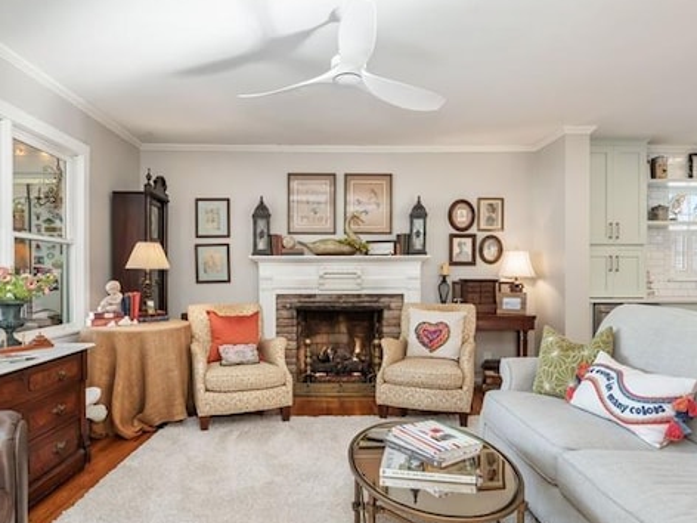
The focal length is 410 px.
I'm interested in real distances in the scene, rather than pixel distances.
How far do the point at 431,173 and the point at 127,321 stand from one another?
3313 millimetres

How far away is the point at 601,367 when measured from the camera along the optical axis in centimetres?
203

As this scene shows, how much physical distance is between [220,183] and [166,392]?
91.4 inches

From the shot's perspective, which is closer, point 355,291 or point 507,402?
point 507,402

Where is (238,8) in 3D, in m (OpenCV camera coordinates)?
(-0.55, -1.24, 2.07)

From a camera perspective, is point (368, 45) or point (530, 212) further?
point (530, 212)

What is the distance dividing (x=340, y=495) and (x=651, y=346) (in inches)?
67.9

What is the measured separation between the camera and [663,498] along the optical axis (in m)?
1.22

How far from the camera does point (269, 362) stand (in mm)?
3297

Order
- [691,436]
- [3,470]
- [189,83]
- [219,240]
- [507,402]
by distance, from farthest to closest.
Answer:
1. [219,240]
2. [189,83]
3. [507,402]
4. [691,436]
5. [3,470]

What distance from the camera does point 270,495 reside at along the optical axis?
6.68 feet

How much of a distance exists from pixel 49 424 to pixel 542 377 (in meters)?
2.69

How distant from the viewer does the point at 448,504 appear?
1357mm

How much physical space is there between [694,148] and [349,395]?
4.50m

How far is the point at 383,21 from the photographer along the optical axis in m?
2.22

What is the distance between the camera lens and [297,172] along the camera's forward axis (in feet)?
14.7

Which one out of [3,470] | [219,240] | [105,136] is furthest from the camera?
[219,240]

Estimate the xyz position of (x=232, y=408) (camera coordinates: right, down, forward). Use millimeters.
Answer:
(-860, 1086, 2948)

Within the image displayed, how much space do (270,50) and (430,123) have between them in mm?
1789

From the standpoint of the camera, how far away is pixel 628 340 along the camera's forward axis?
225cm

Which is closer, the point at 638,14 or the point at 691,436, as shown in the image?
the point at 691,436

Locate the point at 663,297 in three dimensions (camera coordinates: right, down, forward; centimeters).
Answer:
(333, 39, 451)

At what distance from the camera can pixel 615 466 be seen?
1426 millimetres
